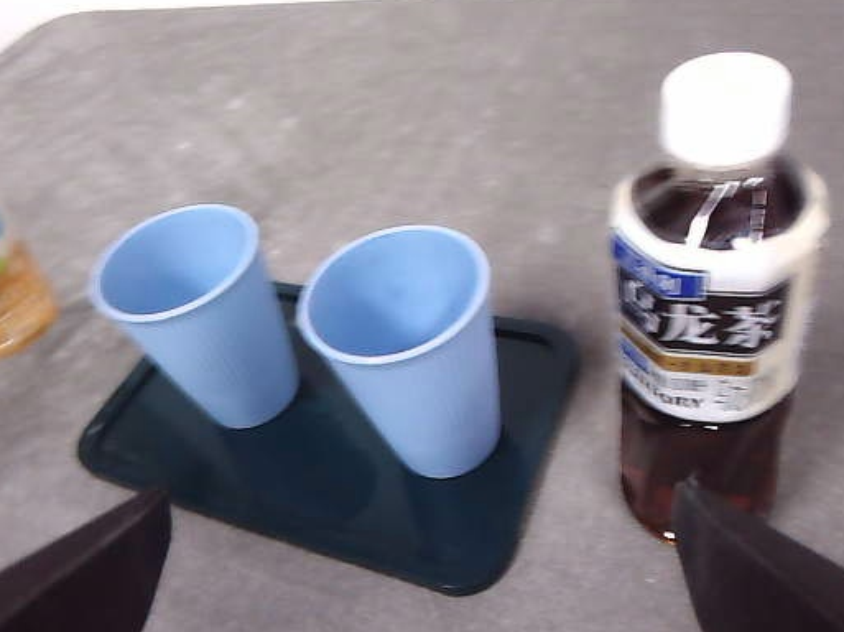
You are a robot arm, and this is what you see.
the cups at pixel [193, 316] distance (gripper tips) (inches) ... 9.7
